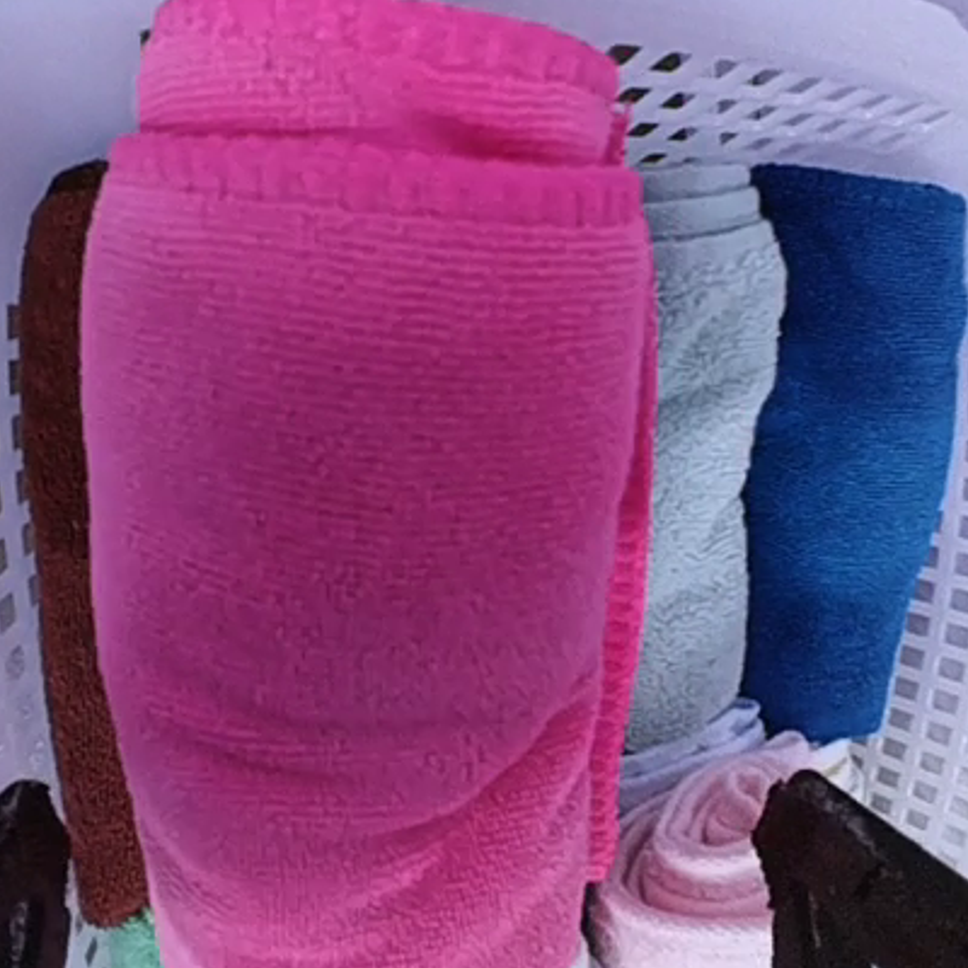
Does a forward move of 10 millimetres leave the gripper's fingertips short of the brown towel at pixel 110,865? Return a boolean.
true

Which way does the hot pink towel at pixel 369,330 need to move relative to the camera to reach the brown towel at pixel 110,865, farther or closer?
farther

Is the brown towel at pixel 110,865 right or left of the gripper's fingertips from this viewpoint?
left

Which direction in the image, down or up, should the brown towel at pixel 110,865 be moved toward the hot pink towel at pixel 369,330?
up

Tell me the move, in the camera's own directions (left/right, up/down, forward/back), that brings the cloth at pixel 678,913 to where the brown towel at pixel 110,865 is.
left by 108 millimetres, up by 8 millimetres, forward by 4 millimetres

In the photo, is the brown towel at pixel 110,865 right or left of the hot pink towel at pixel 369,330?
left

